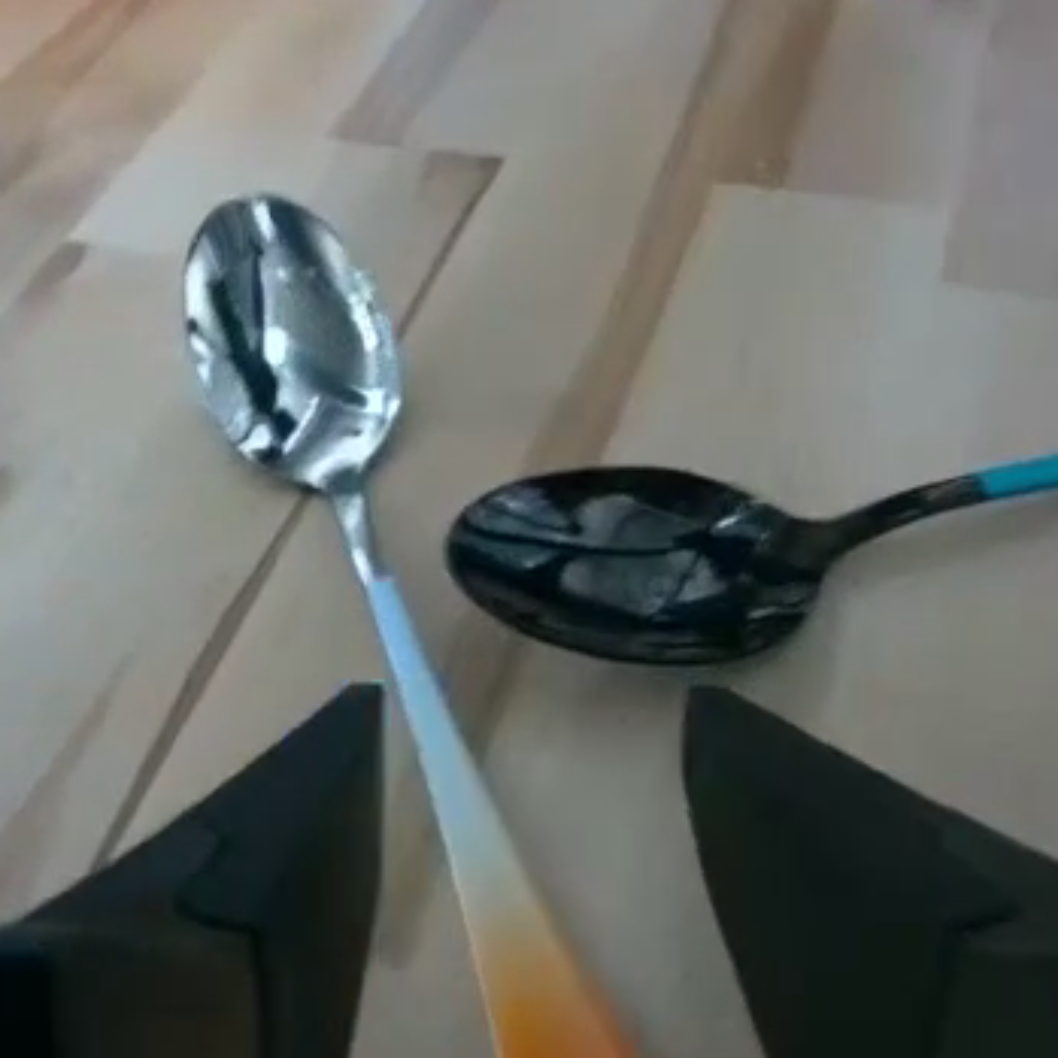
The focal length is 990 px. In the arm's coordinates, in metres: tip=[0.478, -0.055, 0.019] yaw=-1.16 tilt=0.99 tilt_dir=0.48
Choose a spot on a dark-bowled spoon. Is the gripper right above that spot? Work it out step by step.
Dark-bowled spoon: pixel (632, 562)
Going straight down, the gripper lands at: (547, 808)
Gap right in the image ~ 0.014 m
Gap up in the image ~ 0.027 m
Image right, in the arm's axes = (cos(yaw), sin(yaw)) = (cos(-1.16), sin(-1.16)) = (0.399, -0.917)
Image up, in the arm's axes = (-sin(yaw), cos(yaw)) = (0.917, 0.399)
Move = gap right * image right + gap up * image up = 0.014 * (0.399, -0.917) + 0.027 * (0.917, 0.399) = (0.030, -0.002) m
New position = tip + move = (0.478, -0.055) + (0.030, -0.002) = (0.508, -0.057) m
Distance to move = sqrt(0.030**2 + (-0.002)**2) = 0.030 m
Lined up (within 0.02 m)? 0.030 >= 0.02, so no
